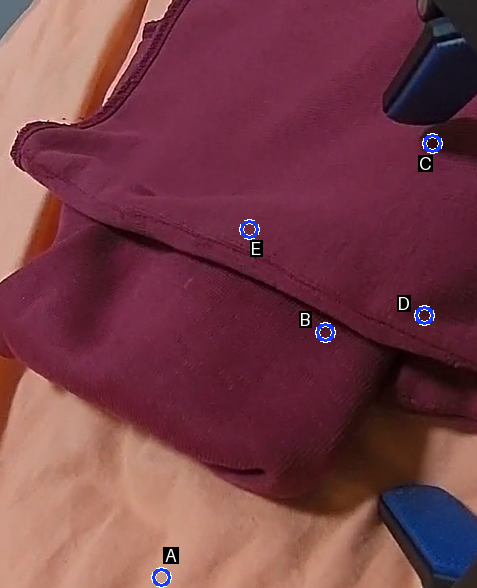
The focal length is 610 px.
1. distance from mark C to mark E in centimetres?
6.1 cm
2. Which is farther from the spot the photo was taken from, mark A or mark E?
mark E
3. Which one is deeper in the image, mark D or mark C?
mark C
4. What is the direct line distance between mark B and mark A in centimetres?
8.2 cm
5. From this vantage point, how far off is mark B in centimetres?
16.1 cm
